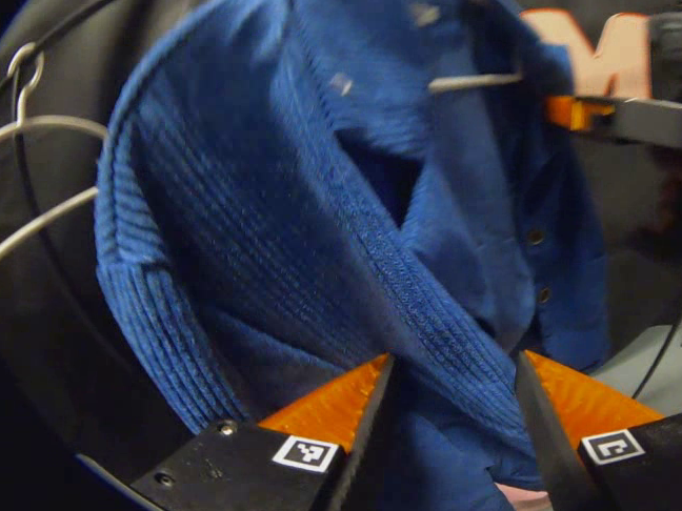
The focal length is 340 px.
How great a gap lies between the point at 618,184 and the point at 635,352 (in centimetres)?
98.1

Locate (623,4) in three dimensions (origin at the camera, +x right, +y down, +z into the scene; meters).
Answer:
(0.510, -0.572, 0.301)

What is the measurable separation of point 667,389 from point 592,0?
1521 mm

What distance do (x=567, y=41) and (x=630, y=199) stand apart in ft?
1.347

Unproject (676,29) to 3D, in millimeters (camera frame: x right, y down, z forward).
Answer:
(185, -153, 76)

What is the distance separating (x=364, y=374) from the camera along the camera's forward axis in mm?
132

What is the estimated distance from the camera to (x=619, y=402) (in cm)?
7.1

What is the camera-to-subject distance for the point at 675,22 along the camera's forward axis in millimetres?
74

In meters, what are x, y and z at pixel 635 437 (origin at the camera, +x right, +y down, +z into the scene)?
(0.063, 0.056, 0.047)

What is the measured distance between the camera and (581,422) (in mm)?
69

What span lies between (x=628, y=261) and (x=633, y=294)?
0.155 metres

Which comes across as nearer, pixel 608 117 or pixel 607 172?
pixel 608 117

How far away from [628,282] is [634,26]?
69.7 centimetres

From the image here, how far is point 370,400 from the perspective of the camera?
110 millimetres

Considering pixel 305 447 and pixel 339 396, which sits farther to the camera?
pixel 339 396

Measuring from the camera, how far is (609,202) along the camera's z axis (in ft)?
1.724

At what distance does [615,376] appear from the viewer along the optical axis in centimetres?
90.6

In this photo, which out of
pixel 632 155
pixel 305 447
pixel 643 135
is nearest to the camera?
pixel 305 447

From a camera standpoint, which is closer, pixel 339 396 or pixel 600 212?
pixel 339 396

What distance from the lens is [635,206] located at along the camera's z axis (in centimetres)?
51.2

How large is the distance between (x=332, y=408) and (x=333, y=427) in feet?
0.041

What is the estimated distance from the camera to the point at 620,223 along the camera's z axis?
0.535 metres

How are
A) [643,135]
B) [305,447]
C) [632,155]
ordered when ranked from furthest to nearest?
[632,155] → [643,135] → [305,447]
